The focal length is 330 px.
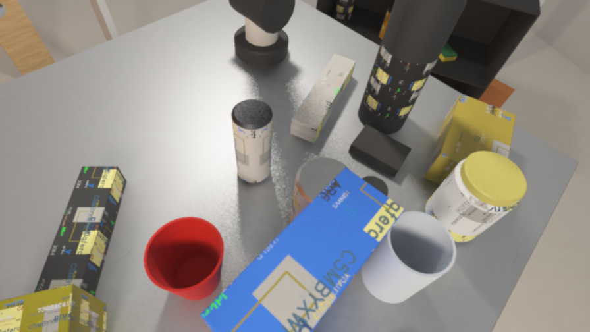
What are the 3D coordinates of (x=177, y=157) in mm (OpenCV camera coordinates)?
(-190, -14, 534)

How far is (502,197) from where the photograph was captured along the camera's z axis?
392mm

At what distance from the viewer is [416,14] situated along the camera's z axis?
0.422m

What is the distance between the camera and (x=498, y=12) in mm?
1313

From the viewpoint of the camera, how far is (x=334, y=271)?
231mm

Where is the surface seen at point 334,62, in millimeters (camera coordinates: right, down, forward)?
(77, -203, 647)

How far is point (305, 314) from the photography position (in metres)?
0.213

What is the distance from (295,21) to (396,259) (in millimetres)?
630

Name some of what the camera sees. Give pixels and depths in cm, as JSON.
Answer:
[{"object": "box", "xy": [469, 136], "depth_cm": 52.7}, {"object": "jar", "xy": [477, 194], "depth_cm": 40.2}, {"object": "cup", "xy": [186, 257], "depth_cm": 43.1}, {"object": "can", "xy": [252, 139], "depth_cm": 42.7}]

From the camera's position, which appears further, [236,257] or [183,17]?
[183,17]

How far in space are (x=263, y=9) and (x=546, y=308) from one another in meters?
1.628

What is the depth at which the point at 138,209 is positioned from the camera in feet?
1.563

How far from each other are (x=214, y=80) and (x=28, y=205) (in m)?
0.359

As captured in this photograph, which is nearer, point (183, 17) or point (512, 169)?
point (512, 169)

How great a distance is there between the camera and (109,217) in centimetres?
44.4

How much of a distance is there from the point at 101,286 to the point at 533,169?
696 mm

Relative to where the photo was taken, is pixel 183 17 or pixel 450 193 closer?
pixel 450 193

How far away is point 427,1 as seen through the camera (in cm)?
40.8
